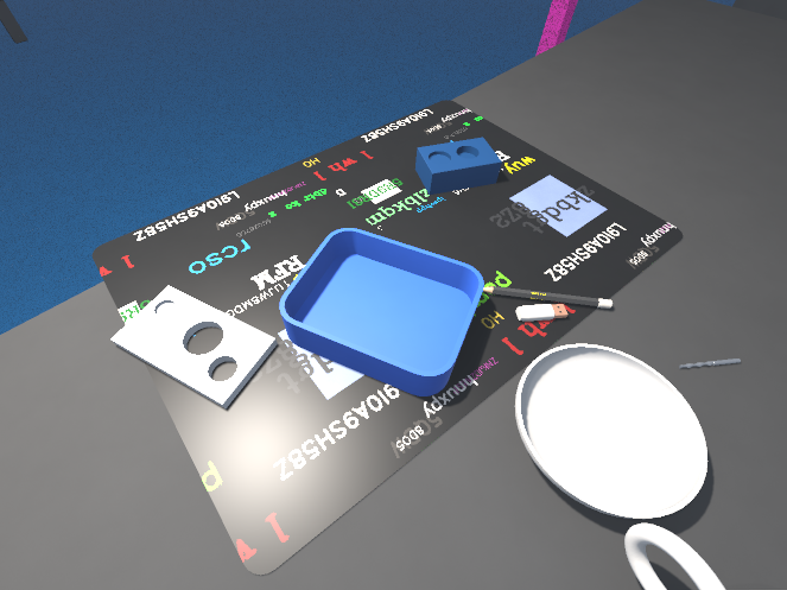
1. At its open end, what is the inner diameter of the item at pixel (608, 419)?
11.7cm
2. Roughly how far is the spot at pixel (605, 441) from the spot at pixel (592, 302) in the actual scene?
12.4cm
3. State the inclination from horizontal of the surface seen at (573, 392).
0°
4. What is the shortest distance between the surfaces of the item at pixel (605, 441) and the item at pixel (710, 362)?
4.1cm
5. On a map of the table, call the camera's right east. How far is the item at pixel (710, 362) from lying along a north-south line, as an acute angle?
78°
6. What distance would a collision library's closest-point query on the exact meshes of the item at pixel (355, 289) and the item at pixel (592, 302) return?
0.8cm
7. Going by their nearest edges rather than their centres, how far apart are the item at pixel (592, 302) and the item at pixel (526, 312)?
0.4cm
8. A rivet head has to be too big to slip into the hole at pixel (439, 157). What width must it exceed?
2.5cm
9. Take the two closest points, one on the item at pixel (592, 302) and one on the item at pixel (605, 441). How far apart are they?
5.5cm
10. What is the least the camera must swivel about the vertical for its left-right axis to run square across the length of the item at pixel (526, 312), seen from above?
80°
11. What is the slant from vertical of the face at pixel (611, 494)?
65°
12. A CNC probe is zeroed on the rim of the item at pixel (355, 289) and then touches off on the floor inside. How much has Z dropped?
3.0cm
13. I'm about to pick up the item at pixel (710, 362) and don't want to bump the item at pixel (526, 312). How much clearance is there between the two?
9.0cm
